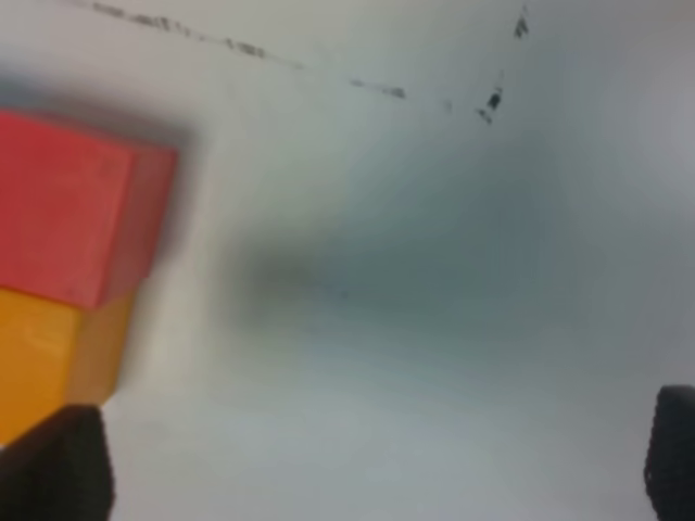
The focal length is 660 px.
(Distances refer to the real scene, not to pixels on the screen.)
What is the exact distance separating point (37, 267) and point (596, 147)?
154 mm

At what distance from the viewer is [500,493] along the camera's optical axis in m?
0.21

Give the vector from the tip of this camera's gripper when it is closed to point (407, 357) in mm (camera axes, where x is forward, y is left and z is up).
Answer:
(80, -15, 1)

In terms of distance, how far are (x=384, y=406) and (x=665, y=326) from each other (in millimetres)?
87

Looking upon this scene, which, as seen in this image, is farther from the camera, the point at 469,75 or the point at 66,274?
the point at 469,75

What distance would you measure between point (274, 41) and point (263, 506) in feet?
0.45

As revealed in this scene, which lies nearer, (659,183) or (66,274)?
(66,274)

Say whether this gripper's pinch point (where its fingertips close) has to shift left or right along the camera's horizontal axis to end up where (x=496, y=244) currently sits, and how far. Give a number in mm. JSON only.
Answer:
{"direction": "right", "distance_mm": 41}

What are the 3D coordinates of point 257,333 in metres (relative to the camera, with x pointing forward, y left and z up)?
(0.198, 0.028, -0.022)

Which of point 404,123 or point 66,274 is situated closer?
point 66,274

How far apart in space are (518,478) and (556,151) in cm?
10.0

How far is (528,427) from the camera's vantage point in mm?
204

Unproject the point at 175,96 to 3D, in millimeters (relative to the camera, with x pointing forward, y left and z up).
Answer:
(188, 49, 47)

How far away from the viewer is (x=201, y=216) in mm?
193

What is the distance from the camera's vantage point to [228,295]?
0.20m

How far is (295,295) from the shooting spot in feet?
0.65

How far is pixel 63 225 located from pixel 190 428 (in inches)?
2.96

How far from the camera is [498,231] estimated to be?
0.20 m

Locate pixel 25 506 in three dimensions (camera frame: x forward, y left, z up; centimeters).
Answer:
(9.2, 4.5, -3.4)

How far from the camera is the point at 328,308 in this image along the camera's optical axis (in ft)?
0.65

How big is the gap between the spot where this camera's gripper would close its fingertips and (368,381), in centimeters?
8.1

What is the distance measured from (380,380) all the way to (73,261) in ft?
0.31

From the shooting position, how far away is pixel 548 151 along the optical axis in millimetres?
193

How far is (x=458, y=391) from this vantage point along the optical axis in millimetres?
202

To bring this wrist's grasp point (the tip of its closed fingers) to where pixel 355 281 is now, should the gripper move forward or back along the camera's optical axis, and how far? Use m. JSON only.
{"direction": "forward", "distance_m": 0.077}
